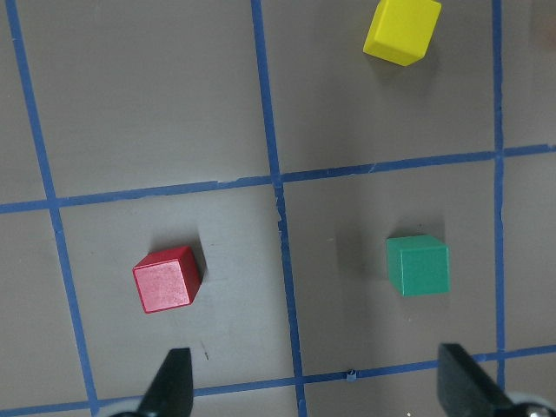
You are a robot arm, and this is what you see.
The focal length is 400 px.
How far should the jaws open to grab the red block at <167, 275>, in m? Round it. 0.06 m.
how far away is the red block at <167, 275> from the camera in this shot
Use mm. 392 mm.
